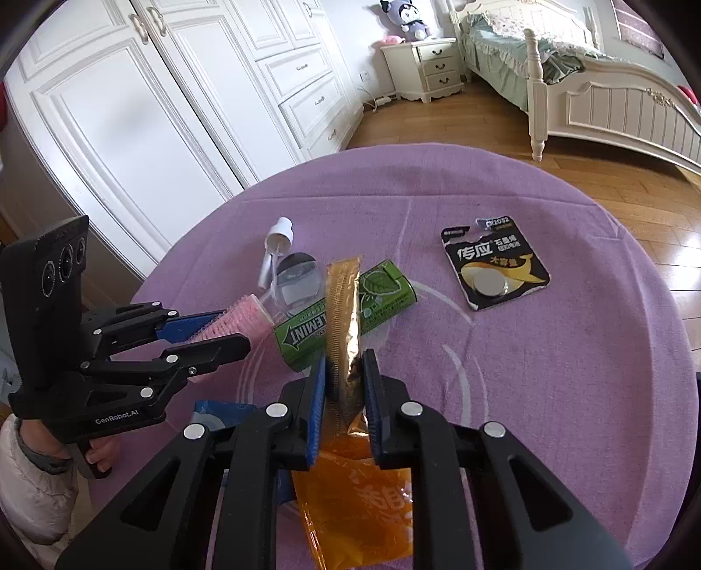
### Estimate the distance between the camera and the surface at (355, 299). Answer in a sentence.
Its depth is about 12.6 centimeters.

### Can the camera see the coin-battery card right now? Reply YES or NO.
YES

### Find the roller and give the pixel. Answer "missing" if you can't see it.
(250, 314)

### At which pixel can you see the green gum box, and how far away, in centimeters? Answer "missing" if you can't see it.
(386, 303), 14.7 centimeters

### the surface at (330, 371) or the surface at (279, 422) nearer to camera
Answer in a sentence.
I'd say the surface at (279, 422).

